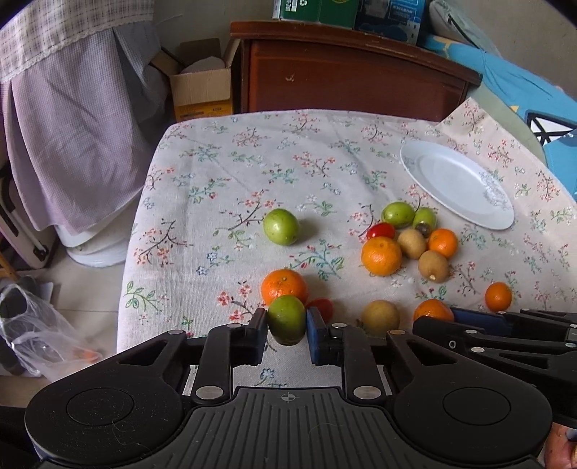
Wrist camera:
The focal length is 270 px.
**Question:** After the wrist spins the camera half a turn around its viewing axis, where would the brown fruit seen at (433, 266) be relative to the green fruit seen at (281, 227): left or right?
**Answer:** Left

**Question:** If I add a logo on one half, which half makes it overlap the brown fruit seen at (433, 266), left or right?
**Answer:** Right

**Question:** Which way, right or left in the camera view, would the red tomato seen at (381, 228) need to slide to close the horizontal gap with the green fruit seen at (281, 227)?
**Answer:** Left

